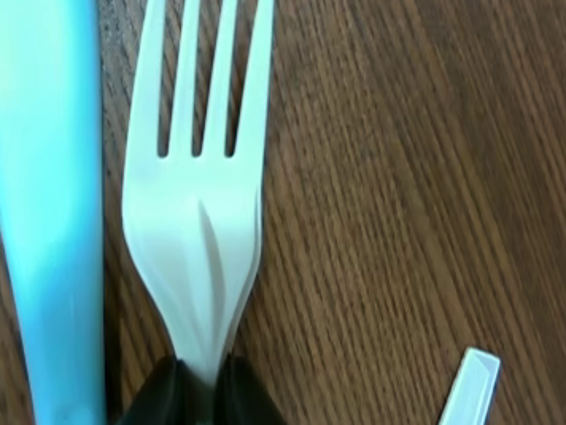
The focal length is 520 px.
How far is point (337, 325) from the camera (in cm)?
10.8
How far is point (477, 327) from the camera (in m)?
0.115
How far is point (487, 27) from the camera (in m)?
0.115
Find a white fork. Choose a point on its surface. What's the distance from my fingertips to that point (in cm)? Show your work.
Where the fingertips would meet: at (202, 381), depth ≈ 9.5 cm
White fork: at (191, 194), depth ≈ 9.5 cm
Ahead = object depth − fingertip depth = 9.5 − 9.5 = 0.0 cm
Right of the fingertips ≈ -0.2 cm
Down from the fingertips ≈ -3.4 cm
Total distance = √(ahead² + right² + down²) = √(0.0² + (-0.2)² + (-3.4)²) = 3.4 cm
